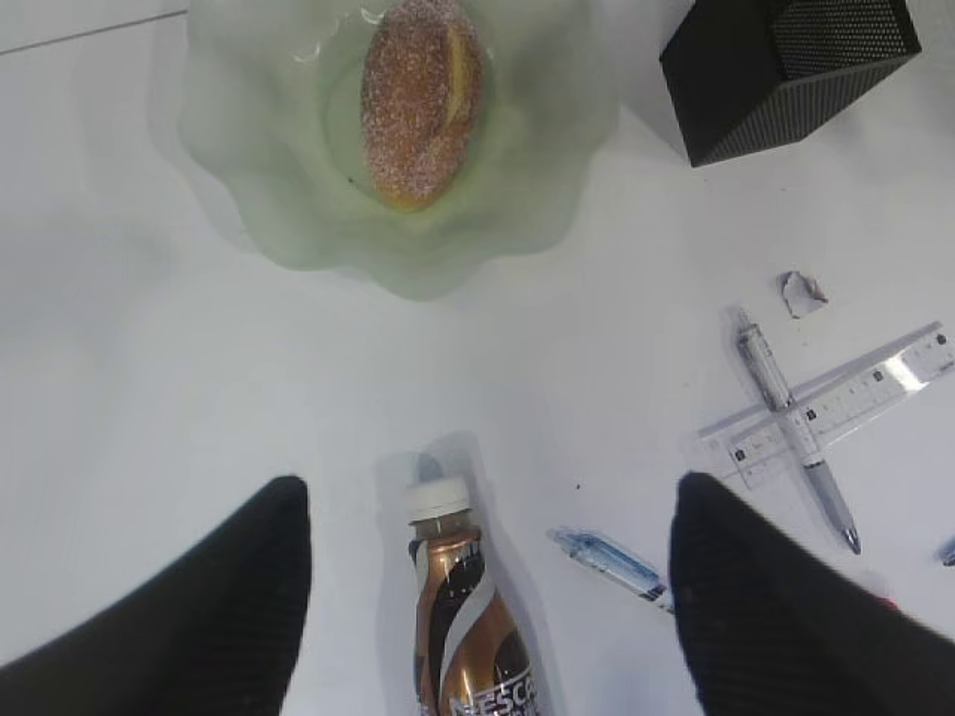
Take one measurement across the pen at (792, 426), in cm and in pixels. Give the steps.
Physical size ~ 13.9 cm
Edge pixels: (743, 326), (854, 552)
Apparent size = sqrt((854 - 743)**2 + (552 - 326)**2) = 252 px
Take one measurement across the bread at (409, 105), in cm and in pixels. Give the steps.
Physical size ~ 5.9 cm
Edge pixels: (361, 105), (479, 105)
Apparent size = 479 - 361 = 118 px
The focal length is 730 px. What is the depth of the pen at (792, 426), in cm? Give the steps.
Distance = focal length * physical size / apparent size = 730 * 13.9 / 252 = 40.3 cm
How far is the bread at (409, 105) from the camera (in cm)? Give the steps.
Distance = focal length * physical size / apparent size = 730 * 5.9 / 118 = 36.5 cm
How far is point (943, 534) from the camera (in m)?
0.42
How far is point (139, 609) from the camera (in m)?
0.08
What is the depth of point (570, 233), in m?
0.43
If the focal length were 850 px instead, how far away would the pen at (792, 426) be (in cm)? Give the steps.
Distance = focal length * physical size / apparent size = 850 * 13.9 / 252 = 46.9 cm
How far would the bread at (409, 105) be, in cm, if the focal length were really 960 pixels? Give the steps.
Distance = focal length * physical size / apparent size = 960 * 5.9 / 118 = 48.0 cm
